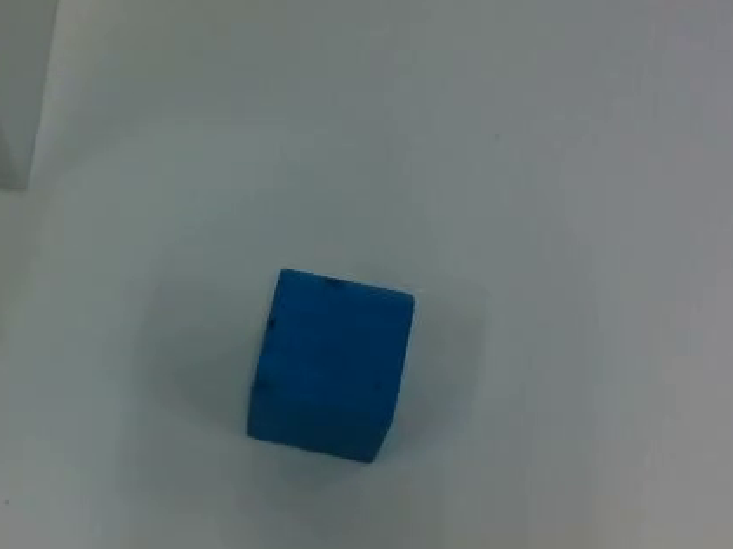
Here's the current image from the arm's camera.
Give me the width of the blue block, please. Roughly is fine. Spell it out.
fifty millimetres

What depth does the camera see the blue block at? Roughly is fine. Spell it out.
three hundred sixty-six millimetres

